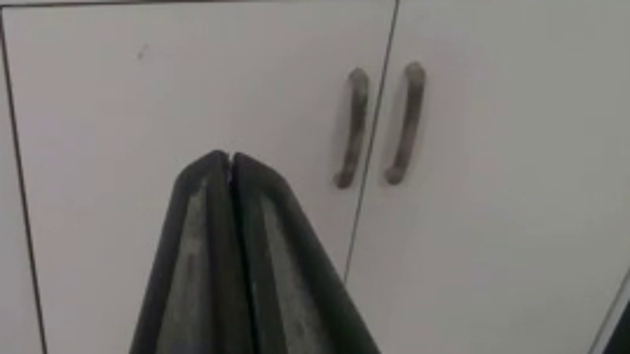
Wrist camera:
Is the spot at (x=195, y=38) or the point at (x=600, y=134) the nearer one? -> The spot at (x=195, y=38).
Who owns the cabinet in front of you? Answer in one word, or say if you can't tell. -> Unknown
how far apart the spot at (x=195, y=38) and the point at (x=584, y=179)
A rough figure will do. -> ~0.31 m.
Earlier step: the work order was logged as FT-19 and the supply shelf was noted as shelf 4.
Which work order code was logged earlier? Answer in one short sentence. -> The work order was logged as FT-19.
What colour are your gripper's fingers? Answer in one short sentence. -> My gripper's fingers are dark grey or black.
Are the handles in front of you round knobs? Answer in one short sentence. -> No, they are long bar-shaped handles.
